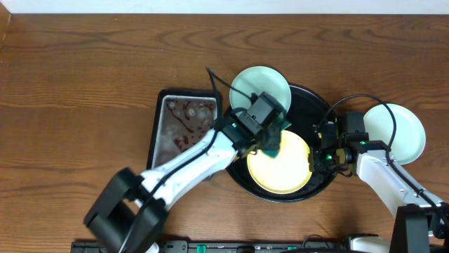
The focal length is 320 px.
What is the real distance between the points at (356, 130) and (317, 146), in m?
0.125
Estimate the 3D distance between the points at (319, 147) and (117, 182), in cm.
53.4
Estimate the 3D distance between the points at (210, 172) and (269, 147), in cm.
23.6
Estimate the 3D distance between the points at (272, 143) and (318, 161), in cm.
15.0
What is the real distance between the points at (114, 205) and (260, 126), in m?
0.304
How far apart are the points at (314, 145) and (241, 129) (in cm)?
28.9
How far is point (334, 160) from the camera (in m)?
0.762
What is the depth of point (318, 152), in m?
0.804
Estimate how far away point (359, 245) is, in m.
0.647
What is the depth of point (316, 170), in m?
0.795
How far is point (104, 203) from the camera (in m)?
0.450
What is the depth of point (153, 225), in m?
0.418
